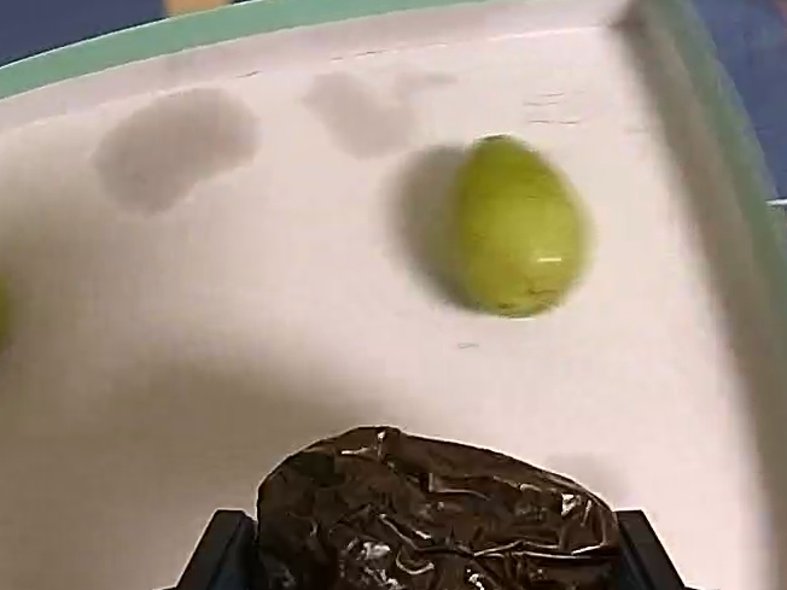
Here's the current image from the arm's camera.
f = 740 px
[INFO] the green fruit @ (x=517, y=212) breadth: 1.3 in
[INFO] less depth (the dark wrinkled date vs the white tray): the dark wrinkled date
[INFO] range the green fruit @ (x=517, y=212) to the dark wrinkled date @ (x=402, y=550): 4.3 in
